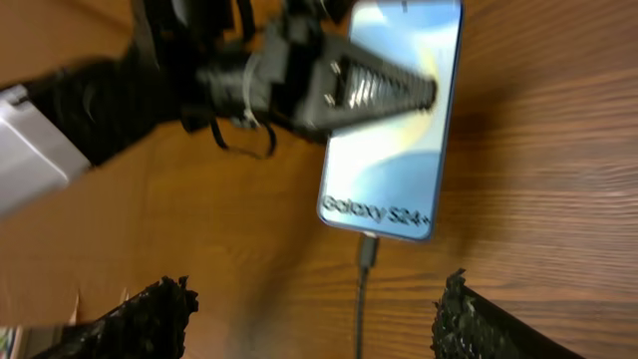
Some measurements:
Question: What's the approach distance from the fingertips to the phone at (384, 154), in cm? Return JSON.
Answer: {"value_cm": 12.2}

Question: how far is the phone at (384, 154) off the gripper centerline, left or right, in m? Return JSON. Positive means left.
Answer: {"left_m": -0.043}

